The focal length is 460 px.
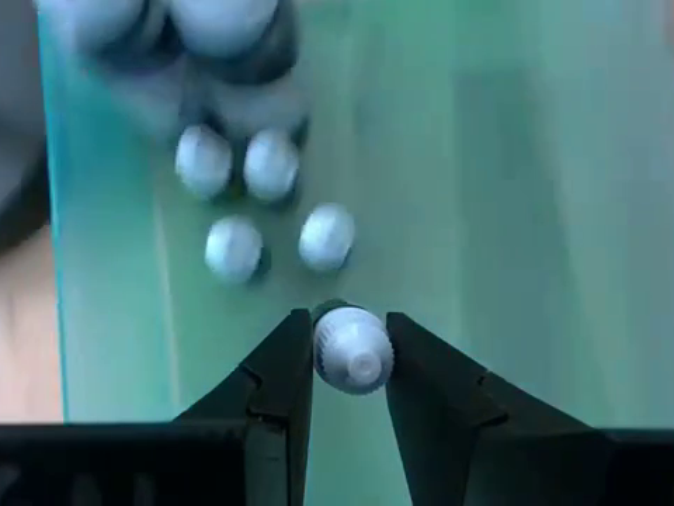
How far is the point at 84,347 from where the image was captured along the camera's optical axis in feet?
0.60

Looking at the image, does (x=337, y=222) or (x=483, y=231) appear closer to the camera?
(x=337, y=222)

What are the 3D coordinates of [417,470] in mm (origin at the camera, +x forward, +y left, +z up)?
(86, -15, -41)

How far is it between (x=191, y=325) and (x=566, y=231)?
0.522 ft

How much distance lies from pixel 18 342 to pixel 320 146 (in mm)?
153

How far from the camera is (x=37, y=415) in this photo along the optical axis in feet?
0.59

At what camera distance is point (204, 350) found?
183 mm

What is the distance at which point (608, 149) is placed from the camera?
197mm

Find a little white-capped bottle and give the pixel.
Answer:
(353,349)

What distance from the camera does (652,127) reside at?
198 millimetres

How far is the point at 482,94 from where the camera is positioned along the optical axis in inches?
7.93

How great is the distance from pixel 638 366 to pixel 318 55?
18.5cm

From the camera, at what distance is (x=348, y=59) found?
20.5 centimetres

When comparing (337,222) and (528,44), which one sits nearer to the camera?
(337,222)

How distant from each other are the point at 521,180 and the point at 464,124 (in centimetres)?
3.4

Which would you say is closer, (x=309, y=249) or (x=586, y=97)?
(x=309, y=249)

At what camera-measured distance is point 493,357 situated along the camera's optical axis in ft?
0.60

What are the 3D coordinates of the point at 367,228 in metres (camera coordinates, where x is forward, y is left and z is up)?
(0.191, -0.012, 0.010)
